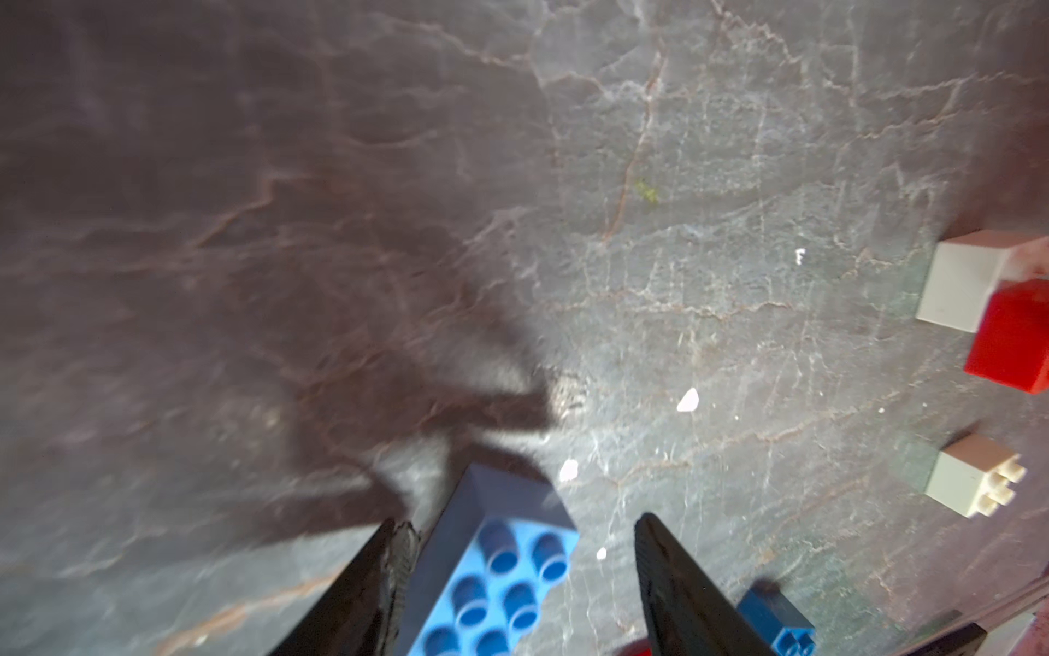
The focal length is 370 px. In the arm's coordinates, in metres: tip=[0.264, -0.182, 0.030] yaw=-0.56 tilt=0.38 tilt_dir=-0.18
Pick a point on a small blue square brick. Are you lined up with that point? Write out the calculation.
Small blue square brick: pixel (500, 545)
Where the gripper would land: (521, 536)
Gap right in the picture ≈ -0.007 m
Gap up in the picture ≈ 0.003 m
Picture right, in the arm's axes = (cos(yaw), sin(yaw)) = (cos(-0.56), sin(-0.56)) = (0.847, -0.531)
Picture up, in the arm's axes = (-sin(yaw), cos(yaw)) = (0.531, 0.847)
Move = gap right × picture right + gap up × picture up = -0.007 × (0.847, -0.531) + 0.003 × (0.531, 0.847) = (-0.004, 0.006) m
Goal = tip + move = (0.264, -0.182) + (-0.004, 0.006) = (0.260, -0.176) m
Distance to move = √((-0.004)² + 0.006²) = 0.007 m
Lined up (within 0.02 m)? 0.007 < 0.02, so yes
